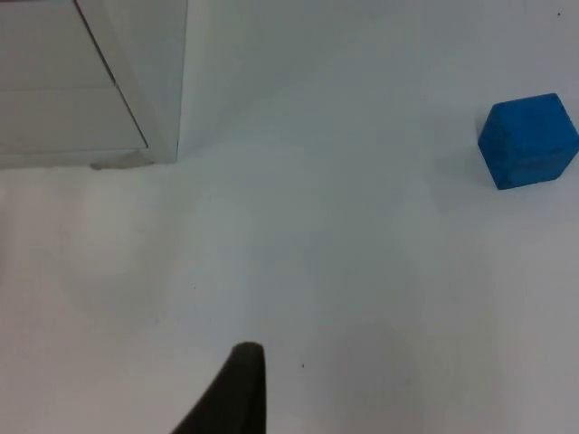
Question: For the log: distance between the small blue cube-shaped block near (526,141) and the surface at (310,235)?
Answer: approx. 17.2 centimeters

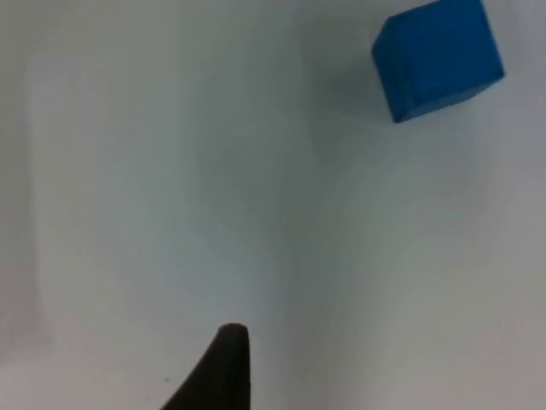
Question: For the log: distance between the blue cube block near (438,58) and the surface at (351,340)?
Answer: approx. 17.1 centimeters

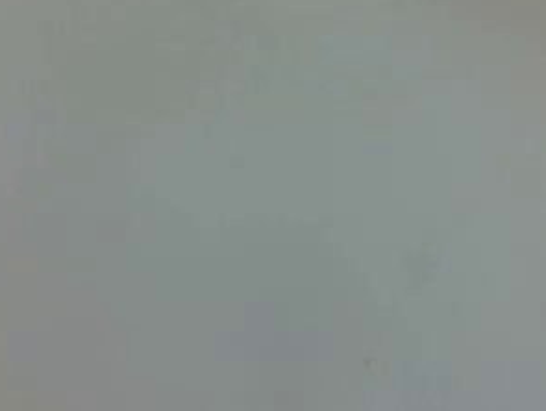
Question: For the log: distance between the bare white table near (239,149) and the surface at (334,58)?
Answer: approx. 6.6 centimeters

